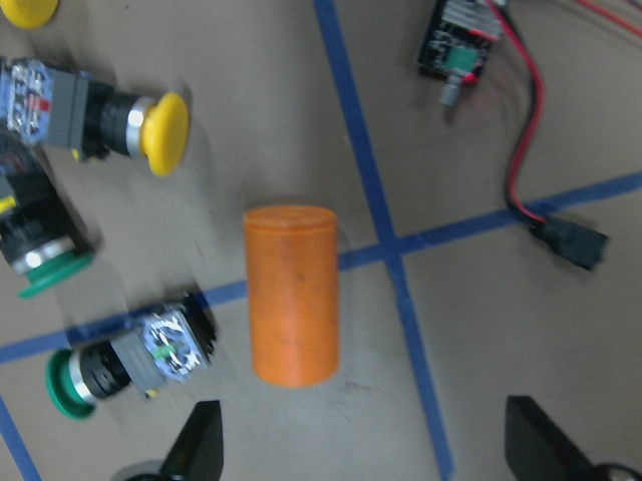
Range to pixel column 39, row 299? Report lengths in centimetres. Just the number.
25.3
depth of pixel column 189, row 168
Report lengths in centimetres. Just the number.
24.4
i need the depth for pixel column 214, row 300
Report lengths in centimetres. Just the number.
26.2
